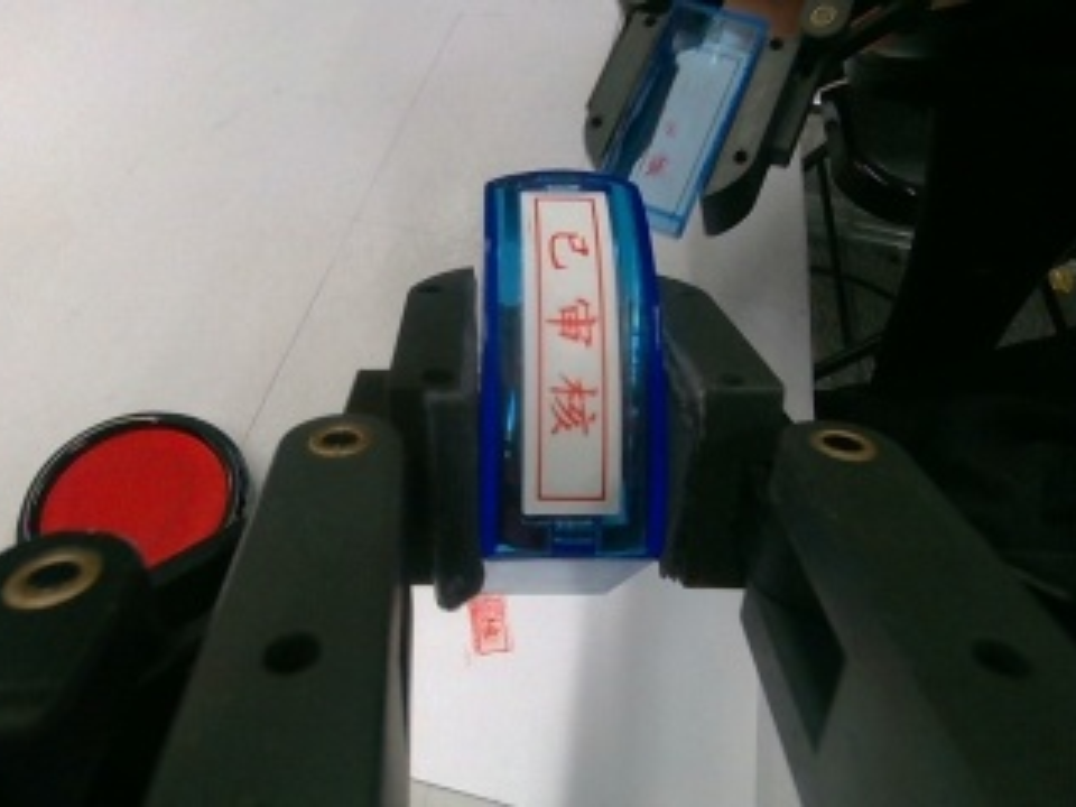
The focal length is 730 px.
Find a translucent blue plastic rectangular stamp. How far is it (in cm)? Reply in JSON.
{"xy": [677, 122], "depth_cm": 16.9}
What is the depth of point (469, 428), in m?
0.089
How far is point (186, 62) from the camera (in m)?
0.384
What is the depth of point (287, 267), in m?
0.304
